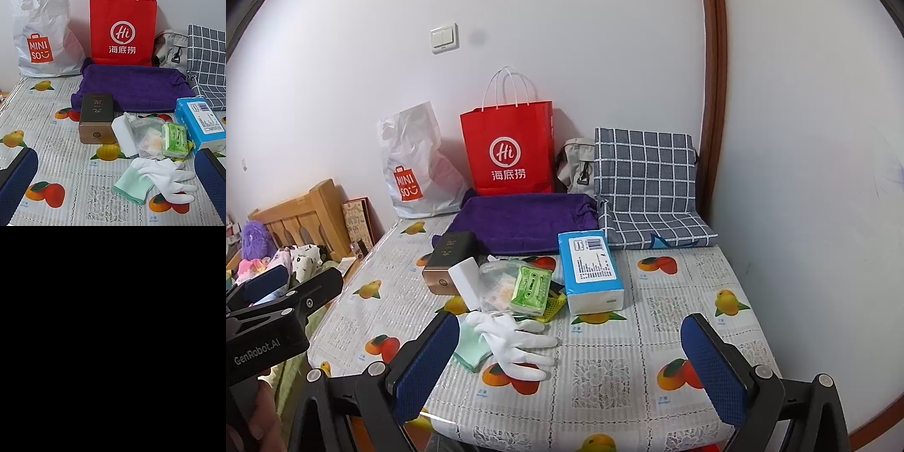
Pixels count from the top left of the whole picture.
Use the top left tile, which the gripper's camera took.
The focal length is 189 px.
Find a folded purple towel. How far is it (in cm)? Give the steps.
Position in the image: (135, 85)
Opposite edges: (78, 88), (191, 89)
Apparent size = sqrt((191 - 78)^2 + (89 - 88)^2) = 113 px
True size: about 36.0 cm
Distance = focal length * true size / apparent size = 189 * 36.0 / 113 = 60.2 cm
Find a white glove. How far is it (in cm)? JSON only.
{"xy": [168, 177], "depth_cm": 32.4}
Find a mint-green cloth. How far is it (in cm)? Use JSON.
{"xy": [132, 185], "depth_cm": 34.5}
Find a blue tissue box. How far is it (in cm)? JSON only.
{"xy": [201, 123], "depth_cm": 41.8}
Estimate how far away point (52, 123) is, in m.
0.48
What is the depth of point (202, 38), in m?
0.60
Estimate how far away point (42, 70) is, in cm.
63.3
